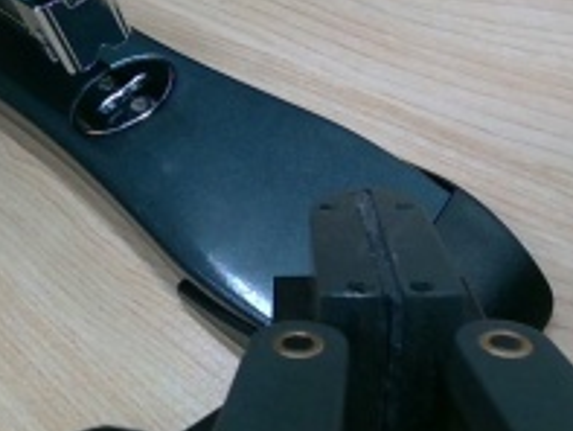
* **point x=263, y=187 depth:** 133 mm
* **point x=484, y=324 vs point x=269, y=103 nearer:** point x=484, y=324
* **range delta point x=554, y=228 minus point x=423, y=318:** 57 mm
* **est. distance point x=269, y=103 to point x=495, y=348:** 93 mm
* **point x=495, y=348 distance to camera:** 68 mm
